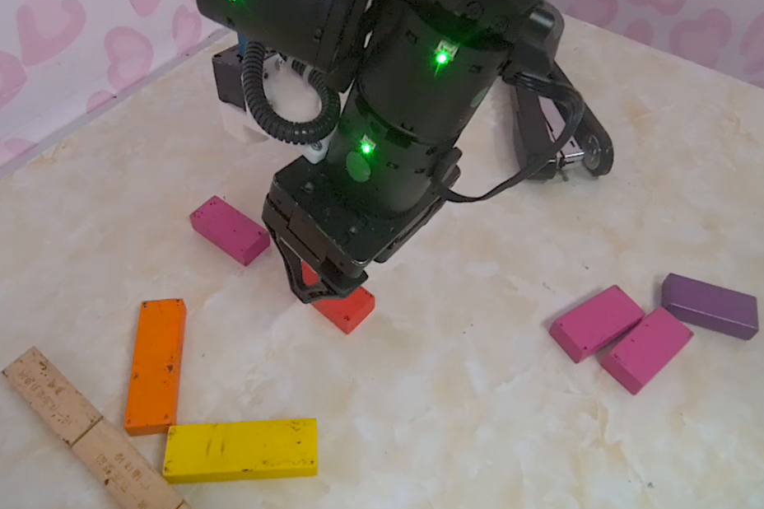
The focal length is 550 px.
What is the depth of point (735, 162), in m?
0.50
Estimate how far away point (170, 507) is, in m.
0.31
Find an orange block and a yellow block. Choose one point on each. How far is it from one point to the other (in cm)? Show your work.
Orange block: pixel (154, 366), depth ≈ 36.2 cm
Yellow block: pixel (240, 450), depth ≈ 33.0 cm
Offset across the image ≈ 7.6 cm
Depth offset = 36.2 - 33.0 = 3.2 cm
Distance = √(offset across the image² + depth offset²) = √(7.6² + 3.2²) = 8.2 cm
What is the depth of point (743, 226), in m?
0.45
